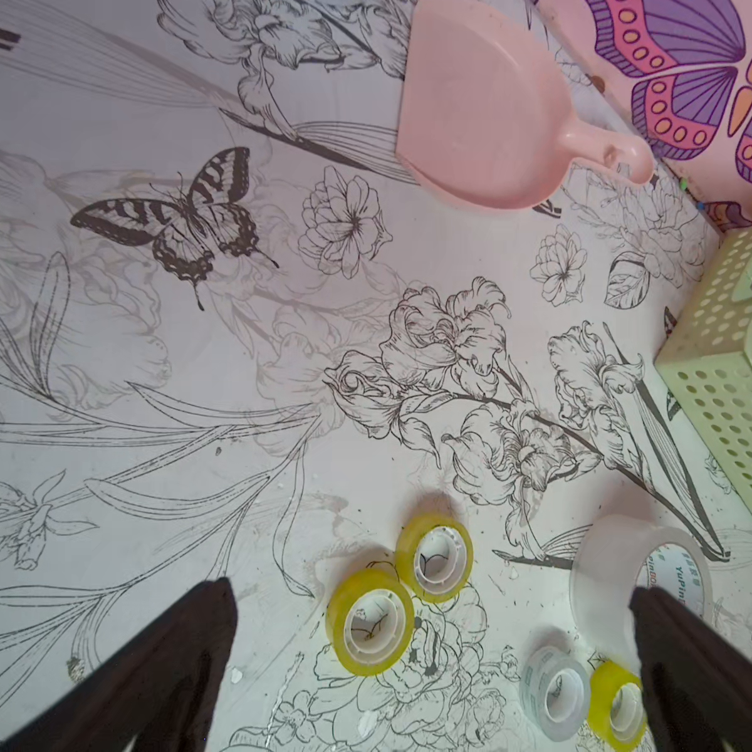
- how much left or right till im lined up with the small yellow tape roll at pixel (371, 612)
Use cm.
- left 3.4 cm
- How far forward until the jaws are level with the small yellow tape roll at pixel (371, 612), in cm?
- approximately 9.2 cm
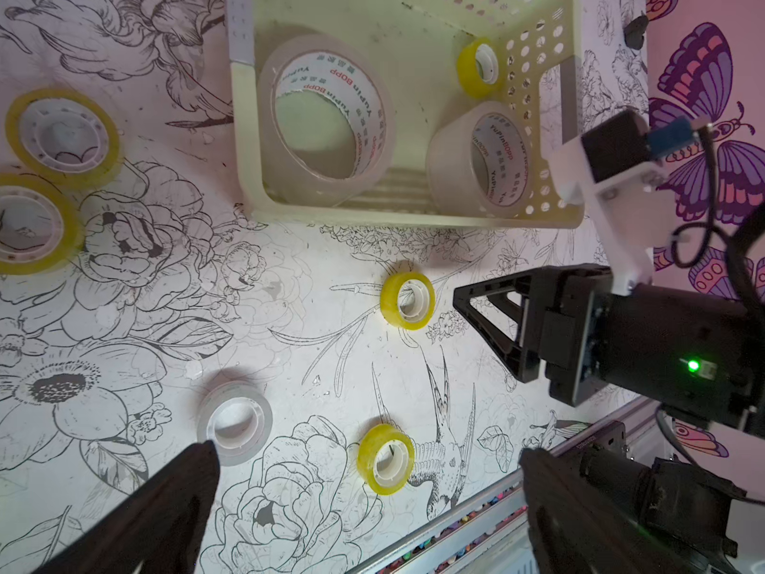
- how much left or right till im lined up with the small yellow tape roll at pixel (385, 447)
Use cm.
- right 1.6 cm
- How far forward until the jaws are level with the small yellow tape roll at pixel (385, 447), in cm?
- approximately 13.2 cm
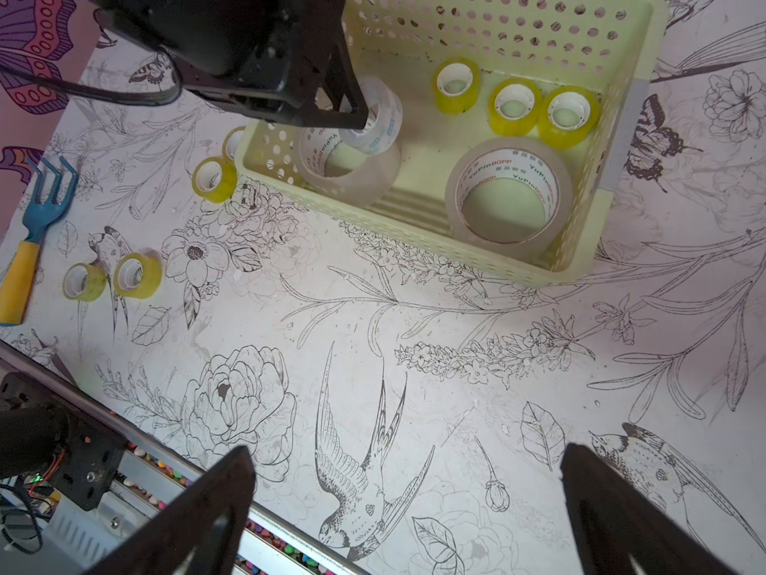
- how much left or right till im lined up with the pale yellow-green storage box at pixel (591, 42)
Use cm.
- right 15.1 cm
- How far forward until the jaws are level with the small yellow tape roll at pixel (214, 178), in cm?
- approximately 33.6 cm
